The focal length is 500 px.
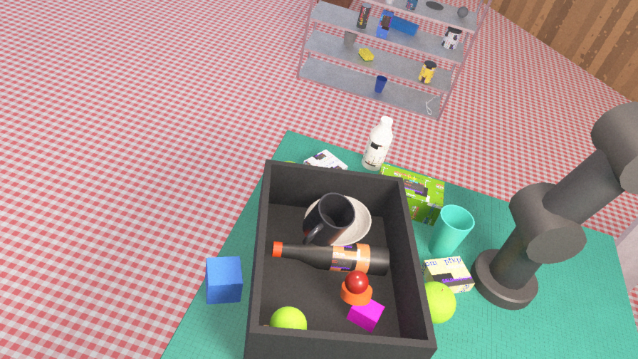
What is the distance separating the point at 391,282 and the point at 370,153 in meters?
0.354

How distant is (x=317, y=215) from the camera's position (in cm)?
89.3

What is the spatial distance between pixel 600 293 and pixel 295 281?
69.3cm

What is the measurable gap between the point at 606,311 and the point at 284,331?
74.8cm

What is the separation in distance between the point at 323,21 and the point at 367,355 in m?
2.245

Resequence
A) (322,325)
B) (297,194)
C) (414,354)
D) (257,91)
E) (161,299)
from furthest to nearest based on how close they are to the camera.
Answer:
(257,91) > (161,299) > (297,194) > (322,325) > (414,354)

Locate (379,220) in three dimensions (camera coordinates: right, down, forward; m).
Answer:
(0.138, 0.094, 1.141)

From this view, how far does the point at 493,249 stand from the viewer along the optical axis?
1.098 metres

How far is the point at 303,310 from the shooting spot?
3.055 ft

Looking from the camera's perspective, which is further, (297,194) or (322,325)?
(297,194)

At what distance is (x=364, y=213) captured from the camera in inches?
40.34

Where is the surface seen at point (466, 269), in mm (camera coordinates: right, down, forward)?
(310, 190, 1047)

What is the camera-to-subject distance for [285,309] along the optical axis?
850 mm

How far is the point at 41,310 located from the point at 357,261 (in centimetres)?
122.1

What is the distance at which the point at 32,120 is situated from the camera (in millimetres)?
2282

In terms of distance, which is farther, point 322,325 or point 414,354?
point 322,325

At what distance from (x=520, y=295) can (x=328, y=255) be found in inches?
15.99

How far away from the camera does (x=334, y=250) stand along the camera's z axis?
974mm

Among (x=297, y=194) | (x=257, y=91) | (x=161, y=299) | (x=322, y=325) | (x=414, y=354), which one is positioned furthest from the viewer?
(x=257, y=91)

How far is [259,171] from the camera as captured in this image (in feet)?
7.638

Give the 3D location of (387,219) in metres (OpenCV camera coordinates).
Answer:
(0.153, 0.089, 1.115)

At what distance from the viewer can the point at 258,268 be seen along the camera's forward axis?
838 mm

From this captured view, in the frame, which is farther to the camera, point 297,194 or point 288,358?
point 297,194
